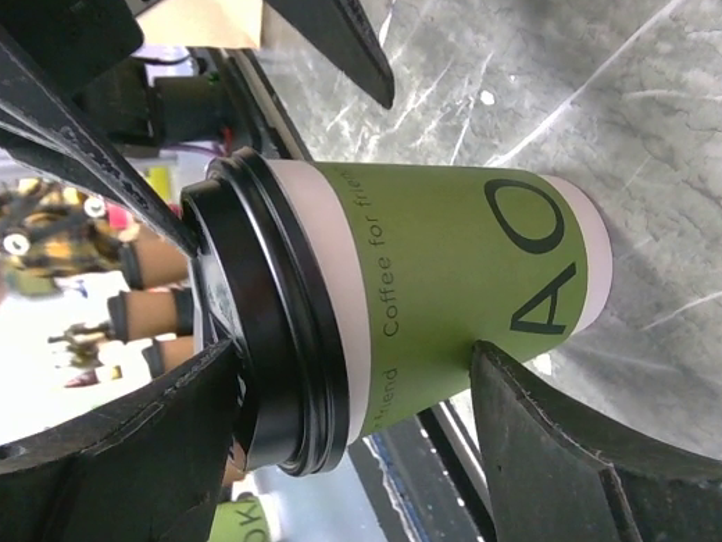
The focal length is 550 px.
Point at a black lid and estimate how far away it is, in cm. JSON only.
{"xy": [261, 286], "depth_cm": 12.1}
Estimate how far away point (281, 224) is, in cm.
12.4
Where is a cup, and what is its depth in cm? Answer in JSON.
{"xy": [363, 274], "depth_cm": 12.7}
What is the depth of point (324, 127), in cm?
35.8
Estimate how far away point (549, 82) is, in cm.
18.6
